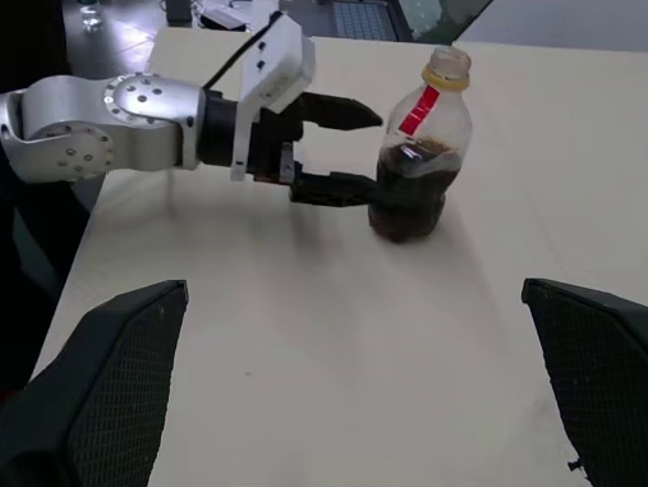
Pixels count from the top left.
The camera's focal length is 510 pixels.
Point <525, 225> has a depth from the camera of 0.466 m.
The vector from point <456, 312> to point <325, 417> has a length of 0.137 m.
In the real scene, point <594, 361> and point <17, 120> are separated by 0.353 m, point to point.
